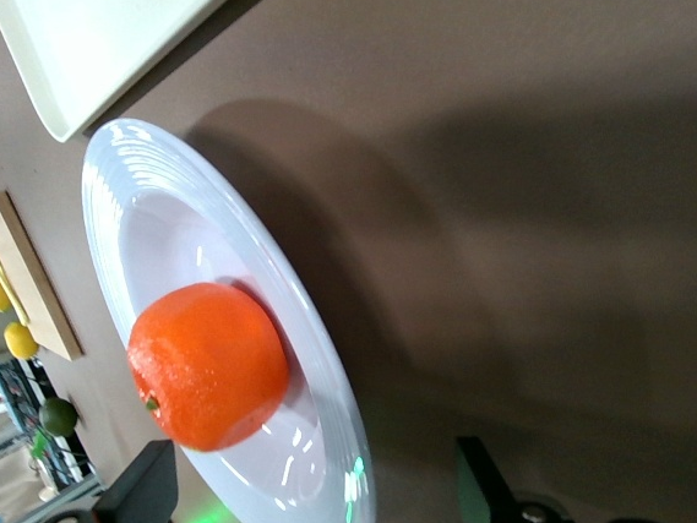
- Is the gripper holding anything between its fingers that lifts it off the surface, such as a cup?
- No, the gripper isn't holding up a cup or anything like it.
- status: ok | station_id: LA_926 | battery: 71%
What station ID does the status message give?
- LA_926
- So how far away from us is the orange located at (208, 366) in this picture? Roughly is fine.
- 0.18 metres
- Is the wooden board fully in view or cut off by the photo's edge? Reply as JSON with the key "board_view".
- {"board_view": "cut off"}
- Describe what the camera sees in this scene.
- An orange fruit rests on a round white plate on a brownish-grey surface, with dark shadows spreading to the right. Part of a white tray-like dish is at the top left, and a wooden board, yellow items and a dark green round item are at the left edge. Dark gripper fingers show at the bottom.
- what depth is point (214, 199) at
Roughly is fine.
- 0.15 metres
